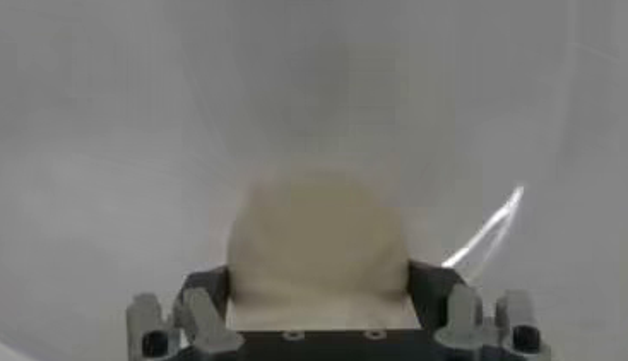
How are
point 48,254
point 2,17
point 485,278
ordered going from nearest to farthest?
point 2,17 < point 48,254 < point 485,278

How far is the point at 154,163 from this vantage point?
0.814 feet

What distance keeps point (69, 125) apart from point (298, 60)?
10.4 centimetres

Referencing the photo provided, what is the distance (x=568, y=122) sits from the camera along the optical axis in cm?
29.4

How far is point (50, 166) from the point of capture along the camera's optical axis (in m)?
0.236

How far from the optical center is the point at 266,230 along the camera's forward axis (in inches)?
9.11

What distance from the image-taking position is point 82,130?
236mm

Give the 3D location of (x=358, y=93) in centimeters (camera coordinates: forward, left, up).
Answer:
(26.4, -2.1, 4.1)

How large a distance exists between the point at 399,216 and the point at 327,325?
0.081m

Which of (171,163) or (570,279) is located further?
(570,279)

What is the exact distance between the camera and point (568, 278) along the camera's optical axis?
321 mm

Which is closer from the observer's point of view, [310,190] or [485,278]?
[310,190]

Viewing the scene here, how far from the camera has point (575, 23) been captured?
0.273 m

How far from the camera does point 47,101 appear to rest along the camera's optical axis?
22.9 centimetres

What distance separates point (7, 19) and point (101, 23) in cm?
3.6

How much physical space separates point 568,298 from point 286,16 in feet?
0.728

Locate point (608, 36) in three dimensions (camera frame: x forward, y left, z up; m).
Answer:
(0.294, -0.153, 0.075)

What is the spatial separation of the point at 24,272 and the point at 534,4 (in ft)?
0.858

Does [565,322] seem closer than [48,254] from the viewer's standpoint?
No

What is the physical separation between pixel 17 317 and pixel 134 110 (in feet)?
0.344

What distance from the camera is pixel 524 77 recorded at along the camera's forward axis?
27.4cm

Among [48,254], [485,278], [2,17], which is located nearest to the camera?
[2,17]

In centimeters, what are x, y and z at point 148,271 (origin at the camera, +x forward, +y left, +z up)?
(25.7, 7.6, -4.1)
